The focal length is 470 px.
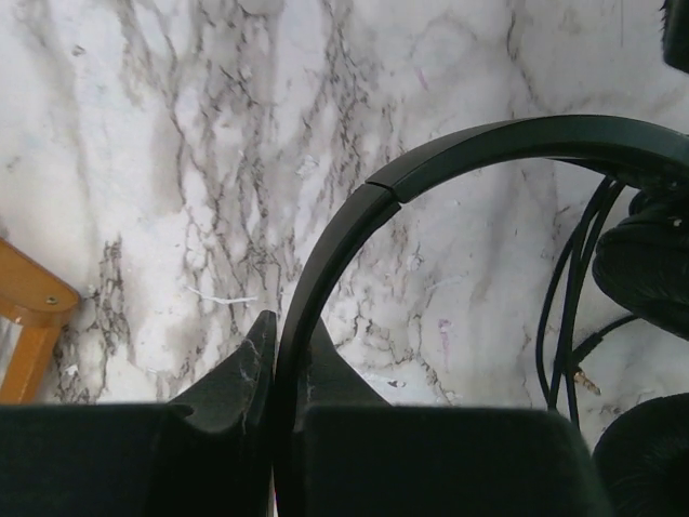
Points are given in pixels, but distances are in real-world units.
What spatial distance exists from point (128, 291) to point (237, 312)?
68 mm

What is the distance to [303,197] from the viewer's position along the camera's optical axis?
0.759 ft

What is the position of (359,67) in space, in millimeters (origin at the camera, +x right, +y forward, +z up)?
(7, 218, 88)

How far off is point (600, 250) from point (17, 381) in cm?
29.5

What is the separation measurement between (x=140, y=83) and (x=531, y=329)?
23.1 centimetres

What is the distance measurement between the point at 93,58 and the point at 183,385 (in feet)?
0.613

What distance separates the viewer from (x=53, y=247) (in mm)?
267

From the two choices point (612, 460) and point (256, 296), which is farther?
point (256, 296)

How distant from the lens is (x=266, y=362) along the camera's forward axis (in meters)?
0.097

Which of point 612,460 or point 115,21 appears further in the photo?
point 115,21

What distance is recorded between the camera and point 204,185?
24.1 centimetres

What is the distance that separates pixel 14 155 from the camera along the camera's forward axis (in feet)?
0.868

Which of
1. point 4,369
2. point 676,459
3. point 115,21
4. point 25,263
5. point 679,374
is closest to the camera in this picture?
point 676,459

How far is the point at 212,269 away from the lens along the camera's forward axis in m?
0.247

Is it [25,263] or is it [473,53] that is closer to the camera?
[473,53]

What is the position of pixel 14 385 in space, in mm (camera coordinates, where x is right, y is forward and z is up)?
(-191, 256, -73)

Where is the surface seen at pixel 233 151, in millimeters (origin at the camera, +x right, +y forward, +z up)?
(-57, 236, 54)

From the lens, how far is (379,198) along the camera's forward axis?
9.6cm

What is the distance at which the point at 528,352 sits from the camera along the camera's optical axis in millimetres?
219

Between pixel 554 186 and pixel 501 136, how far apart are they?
0.126 metres

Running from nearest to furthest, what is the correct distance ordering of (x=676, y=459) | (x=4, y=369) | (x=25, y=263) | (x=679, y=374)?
1. (x=676, y=459)
2. (x=679, y=374)
3. (x=25, y=263)
4. (x=4, y=369)

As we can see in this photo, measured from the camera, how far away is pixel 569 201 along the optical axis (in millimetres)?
207

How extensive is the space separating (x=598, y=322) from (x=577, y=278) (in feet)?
0.072
